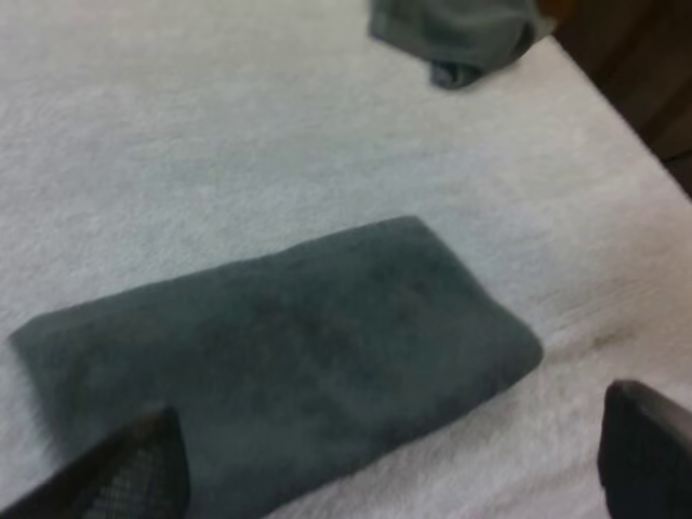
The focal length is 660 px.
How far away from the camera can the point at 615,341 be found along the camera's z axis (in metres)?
0.50

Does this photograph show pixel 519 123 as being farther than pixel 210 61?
Yes

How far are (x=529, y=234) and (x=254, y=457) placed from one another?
291 millimetres

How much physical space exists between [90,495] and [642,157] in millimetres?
670

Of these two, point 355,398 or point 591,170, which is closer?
point 355,398

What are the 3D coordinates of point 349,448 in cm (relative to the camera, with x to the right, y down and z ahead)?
(-0.6, 10.0, 37.2)

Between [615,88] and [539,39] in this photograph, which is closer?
[539,39]

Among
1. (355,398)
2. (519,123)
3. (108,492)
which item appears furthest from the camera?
(519,123)

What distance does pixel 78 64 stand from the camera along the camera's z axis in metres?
0.45

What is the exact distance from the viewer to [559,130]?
623 mm

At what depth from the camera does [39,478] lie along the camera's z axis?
30.9 centimetres

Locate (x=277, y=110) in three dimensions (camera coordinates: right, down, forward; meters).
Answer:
(-0.063, -0.121, 0.499)

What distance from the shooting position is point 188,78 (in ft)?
1.58

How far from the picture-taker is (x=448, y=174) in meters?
0.53

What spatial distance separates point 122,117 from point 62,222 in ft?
0.31

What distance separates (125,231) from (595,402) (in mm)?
329

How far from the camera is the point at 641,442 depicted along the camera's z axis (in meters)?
0.09

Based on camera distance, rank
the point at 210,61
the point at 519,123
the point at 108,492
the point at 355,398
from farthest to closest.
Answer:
the point at 519,123 > the point at 210,61 > the point at 355,398 > the point at 108,492

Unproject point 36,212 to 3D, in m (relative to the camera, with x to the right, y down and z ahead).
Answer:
(-0.186, -0.034, 0.381)

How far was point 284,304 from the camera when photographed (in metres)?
0.41

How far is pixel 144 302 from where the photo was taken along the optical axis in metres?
0.38

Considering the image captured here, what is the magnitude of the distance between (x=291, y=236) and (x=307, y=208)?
2.9cm

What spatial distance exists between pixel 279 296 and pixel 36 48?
0.783 feet
